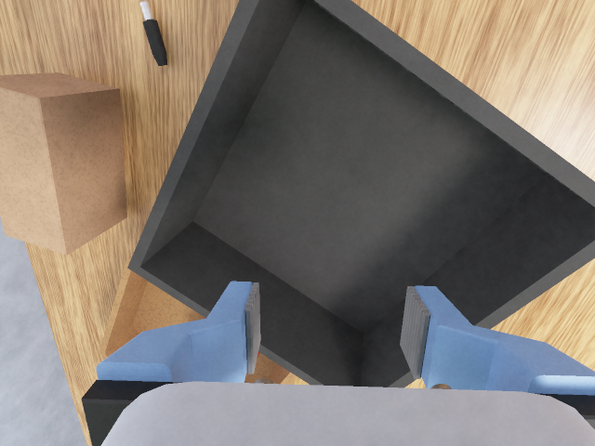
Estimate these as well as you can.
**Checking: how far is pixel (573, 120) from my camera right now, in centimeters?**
I'd estimate 18.7 centimeters.

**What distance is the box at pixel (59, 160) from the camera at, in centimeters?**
The camera is 20.8 centimeters from the box at pixel (59, 160).

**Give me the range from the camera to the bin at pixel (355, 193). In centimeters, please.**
The bin at pixel (355, 193) sits about 23.2 centimeters away.

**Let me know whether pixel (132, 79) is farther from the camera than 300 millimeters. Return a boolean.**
false

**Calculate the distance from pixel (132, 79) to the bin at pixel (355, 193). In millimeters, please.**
Approximately 179 millimeters.

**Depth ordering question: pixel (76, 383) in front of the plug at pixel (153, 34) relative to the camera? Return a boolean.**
false

